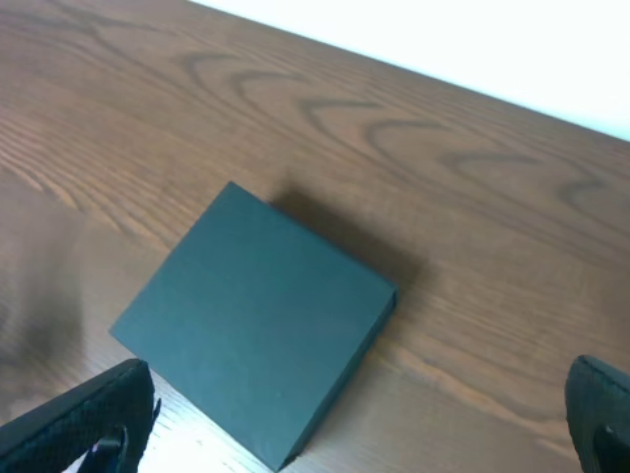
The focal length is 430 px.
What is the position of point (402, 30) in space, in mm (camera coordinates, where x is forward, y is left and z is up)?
(522, -109, 257)

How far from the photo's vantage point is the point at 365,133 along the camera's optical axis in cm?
53.0

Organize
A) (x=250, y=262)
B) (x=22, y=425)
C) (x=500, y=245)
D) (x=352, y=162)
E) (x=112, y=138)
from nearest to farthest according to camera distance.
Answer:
(x=22, y=425), (x=250, y=262), (x=500, y=245), (x=352, y=162), (x=112, y=138)

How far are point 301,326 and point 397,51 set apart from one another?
385 millimetres

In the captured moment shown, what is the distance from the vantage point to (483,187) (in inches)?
18.78

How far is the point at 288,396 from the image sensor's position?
360 mm

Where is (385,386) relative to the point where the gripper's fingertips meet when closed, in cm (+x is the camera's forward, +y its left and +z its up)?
(33.0, -6.3, -11.7)

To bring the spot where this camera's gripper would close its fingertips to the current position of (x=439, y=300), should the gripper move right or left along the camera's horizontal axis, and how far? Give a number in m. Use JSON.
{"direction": "right", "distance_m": 0.124}

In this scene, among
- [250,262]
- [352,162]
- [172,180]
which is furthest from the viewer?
[172,180]

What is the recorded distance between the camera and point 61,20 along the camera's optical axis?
0.700 m

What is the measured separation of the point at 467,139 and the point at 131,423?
0.491 metres

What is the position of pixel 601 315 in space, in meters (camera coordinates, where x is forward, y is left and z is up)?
(0.407, -0.292, -0.081)

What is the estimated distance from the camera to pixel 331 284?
385mm

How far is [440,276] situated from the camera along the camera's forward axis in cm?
45.2

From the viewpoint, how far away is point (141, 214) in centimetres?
54.7

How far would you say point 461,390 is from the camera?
1.345ft

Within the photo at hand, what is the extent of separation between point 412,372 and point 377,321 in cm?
9.0

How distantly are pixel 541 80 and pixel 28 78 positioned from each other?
0.718 m

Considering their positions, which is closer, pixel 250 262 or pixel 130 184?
pixel 250 262

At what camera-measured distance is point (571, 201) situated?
0.452 m

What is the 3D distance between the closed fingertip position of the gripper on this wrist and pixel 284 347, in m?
0.288

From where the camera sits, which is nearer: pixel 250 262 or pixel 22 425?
pixel 22 425

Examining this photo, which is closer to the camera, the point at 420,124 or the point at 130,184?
the point at 420,124

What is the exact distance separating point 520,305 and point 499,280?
0.033 metres

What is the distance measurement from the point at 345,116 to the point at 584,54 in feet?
0.907

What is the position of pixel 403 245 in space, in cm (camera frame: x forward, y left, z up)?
(47.2, -10.0, -1.0)

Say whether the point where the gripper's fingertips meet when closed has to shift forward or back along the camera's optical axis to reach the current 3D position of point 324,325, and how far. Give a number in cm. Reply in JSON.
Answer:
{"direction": "forward", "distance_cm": 27.9}
